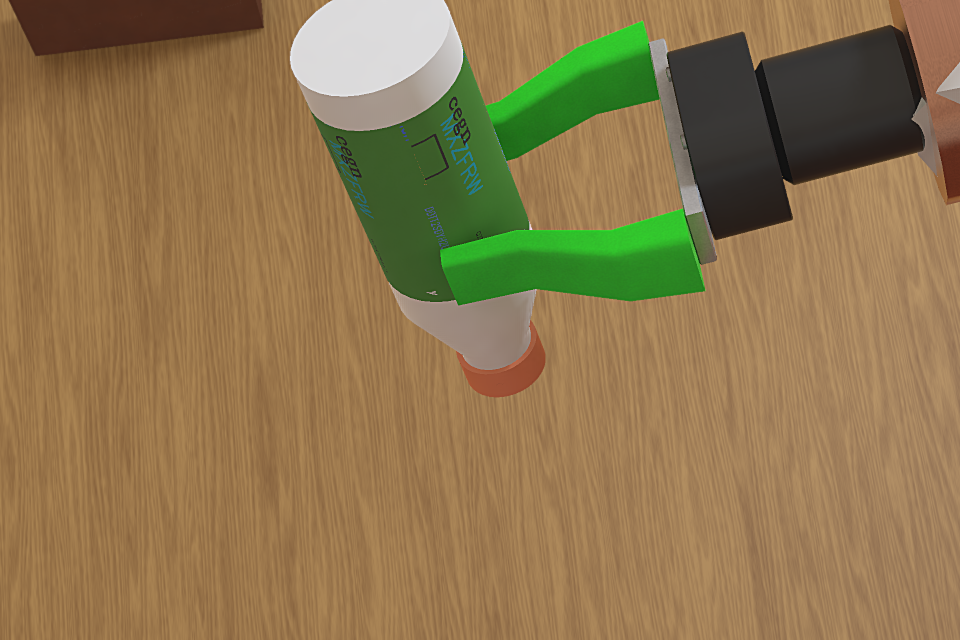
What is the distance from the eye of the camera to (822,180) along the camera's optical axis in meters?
1.98

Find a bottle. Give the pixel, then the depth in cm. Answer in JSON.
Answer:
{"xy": [420, 170], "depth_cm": 75.8}

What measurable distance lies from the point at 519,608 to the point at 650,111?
44.2 centimetres

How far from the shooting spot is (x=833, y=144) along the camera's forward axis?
0.77 m

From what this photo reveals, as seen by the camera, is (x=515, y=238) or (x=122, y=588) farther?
(x=122, y=588)

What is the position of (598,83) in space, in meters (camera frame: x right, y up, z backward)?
(0.041, 0.082, -0.824)

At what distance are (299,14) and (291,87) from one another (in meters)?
0.07

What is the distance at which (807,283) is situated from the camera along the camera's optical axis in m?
1.95

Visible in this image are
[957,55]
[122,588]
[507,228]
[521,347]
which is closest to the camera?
[957,55]

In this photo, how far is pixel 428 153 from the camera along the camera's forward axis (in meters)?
0.75

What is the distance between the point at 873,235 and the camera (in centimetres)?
195.8

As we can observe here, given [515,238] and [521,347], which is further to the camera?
[521,347]

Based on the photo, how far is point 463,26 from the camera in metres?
2.05

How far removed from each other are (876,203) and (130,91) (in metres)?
0.64

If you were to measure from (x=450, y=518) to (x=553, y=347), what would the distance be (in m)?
0.17

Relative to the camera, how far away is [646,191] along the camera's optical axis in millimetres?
1983

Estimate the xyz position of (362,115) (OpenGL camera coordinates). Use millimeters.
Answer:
(-36, 63, -740)

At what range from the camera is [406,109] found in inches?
29.14
